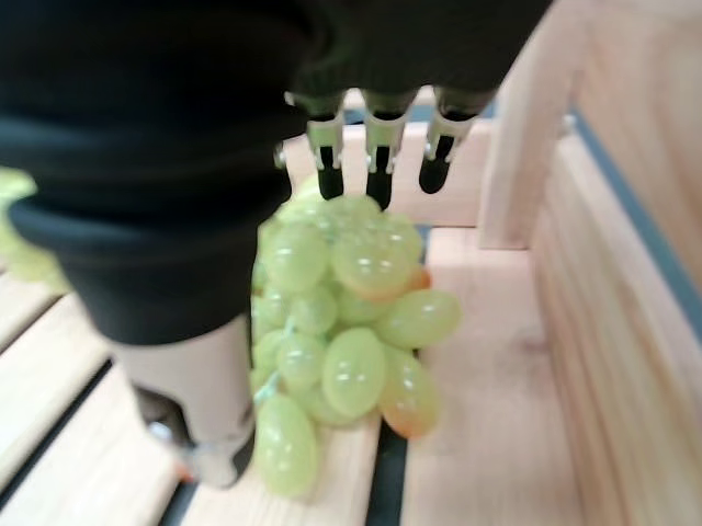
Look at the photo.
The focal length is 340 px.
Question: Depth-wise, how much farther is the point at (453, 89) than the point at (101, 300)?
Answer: 1.0 in.

